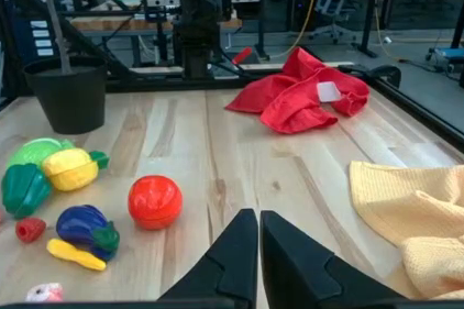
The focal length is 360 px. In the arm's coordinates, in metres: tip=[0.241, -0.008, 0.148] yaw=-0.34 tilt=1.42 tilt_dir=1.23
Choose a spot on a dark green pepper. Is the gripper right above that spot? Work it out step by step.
Dark green pepper: pixel (25, 180)
Spot straight below the gripper: below the image
Offset right in the image ≈ -0.223 m
Offset up in the image ≈ 0.228 m
Image right, in the arm's axes = (cos(yaw), sin(yaw)) = (cos(-0.34), sin(-0.34)) = (0.943, -0.333)
Image up, in the arm's axes = (-sin(yaw), cos(yaw)) = (0.333, 0.943)
Move = offset right · image right + offset up · image up = -0.223 · (0.943, -0.333) + 0.228 · (0.333, 0.943) = (-0.134, 0.289) m
New position = tip + move = (0.241, -0.008) + (-0.134, 0.289) = (0.107, 0.281) m
Length of the move = √((-0.134)² + 0.289²) = 0.319 m
Lined up (within 0.02 m)? 0.319 ≥ 0.02, so no
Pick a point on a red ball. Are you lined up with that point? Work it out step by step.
Red ball: pixel (154, 202)
Spot straight below the gripper: below the image
Offset right in the image ≈ -0.085 m
Offset up in the image ≈ 0.198 m
Image right, in the arm's axes = (cos(yaw), sin(yaw)) = (cos(-0.34), sin(-0.34)) = (0.943, -0.333)
Image up, in the arm's axes = (-sin(yaw), cos(yaw)) = (0.333, 0.943)
Move = offset right · image right + offset up · image up = -0.085 · (0.943, -0.333) + 0.198 · (0.333, 0.943) = (-0.014, 0.215) m
New position = tip + move = (0.241, -0.008) + (-0.014, 0.215) = (0.227, 0.207) m
Length of the move = √((-0.014)² + 0.215²) = 0.215 m
Lined up (within 0.02 m)? 0.215 ≥ 0.02, so no
